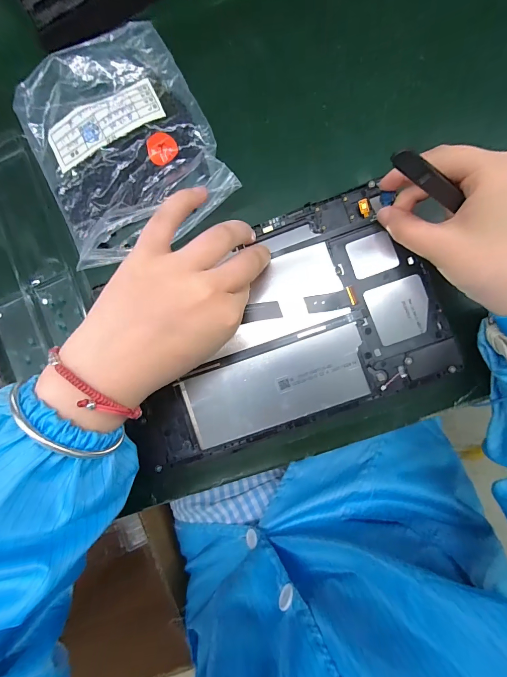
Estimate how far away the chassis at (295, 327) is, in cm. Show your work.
Opposite edges: (129, 427), (443, 310)
Physical size ≈ 24.3 cm
Size in the image = √((443 - 129)² + (427 - 310)²) = 335 px
Focal length ≈ 320 px
Distance from the camera = focal length × physical size / size in the image = 320 × 24.3 / 335 = 23.2 cm
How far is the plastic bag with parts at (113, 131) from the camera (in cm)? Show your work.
Opposite edges: (94, 38), (177, 241)
Physical size ≈ 17.7 cm
Size in the image = √((177 - 94)² + (241 - 38)²) = 219 px
Distance from the camera = focal length × physical size / size in the image = 320 × 17.7 / 219 = 25.9 cm
